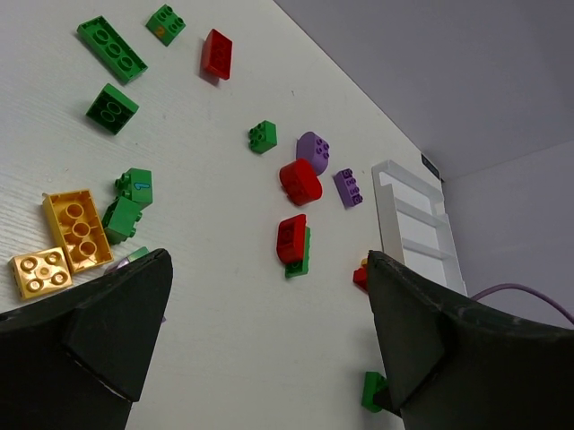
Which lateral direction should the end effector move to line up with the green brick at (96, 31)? left
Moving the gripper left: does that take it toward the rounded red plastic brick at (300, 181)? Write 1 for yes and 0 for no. 0
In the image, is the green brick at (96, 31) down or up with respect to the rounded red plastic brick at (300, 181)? up
